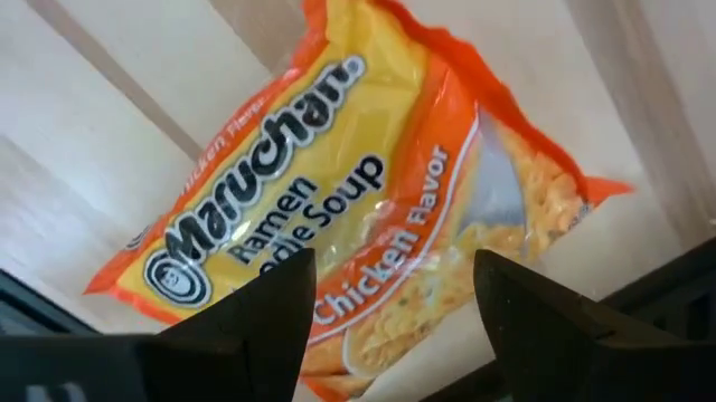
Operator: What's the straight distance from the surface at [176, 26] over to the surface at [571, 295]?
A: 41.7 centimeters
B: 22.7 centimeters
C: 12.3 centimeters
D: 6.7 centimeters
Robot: C: 12.3 centimeters
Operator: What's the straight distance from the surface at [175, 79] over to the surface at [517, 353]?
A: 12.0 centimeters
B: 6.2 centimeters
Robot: A: 12.0 centimeters
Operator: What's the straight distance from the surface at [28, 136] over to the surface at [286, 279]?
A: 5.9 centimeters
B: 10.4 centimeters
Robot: B: 10.4 centimeters
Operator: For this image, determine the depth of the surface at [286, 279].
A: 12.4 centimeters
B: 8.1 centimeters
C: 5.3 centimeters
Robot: B: 8.1 centimeters
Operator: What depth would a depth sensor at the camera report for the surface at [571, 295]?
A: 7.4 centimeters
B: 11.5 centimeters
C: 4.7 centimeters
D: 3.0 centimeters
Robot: A: 7.4 centimeters
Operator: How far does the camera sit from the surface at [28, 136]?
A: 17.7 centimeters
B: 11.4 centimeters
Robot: B: 11.4 centimeters
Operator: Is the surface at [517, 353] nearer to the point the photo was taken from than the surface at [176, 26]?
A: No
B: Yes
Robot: B: Yes
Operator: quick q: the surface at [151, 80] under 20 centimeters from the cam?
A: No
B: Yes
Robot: B: Yes
